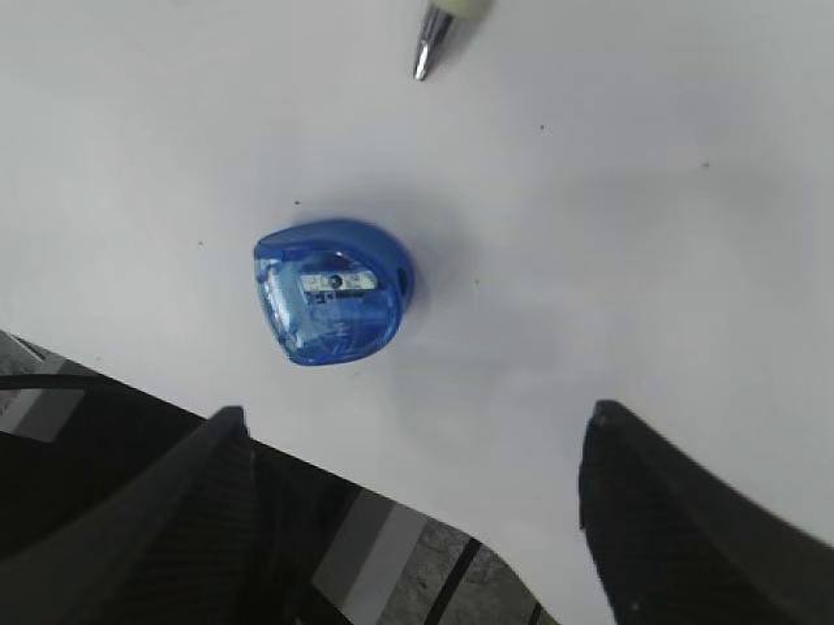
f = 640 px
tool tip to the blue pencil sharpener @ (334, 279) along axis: 50 millimeters
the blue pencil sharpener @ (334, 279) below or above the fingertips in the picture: Above
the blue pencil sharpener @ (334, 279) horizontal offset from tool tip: Left: 19 millimeters
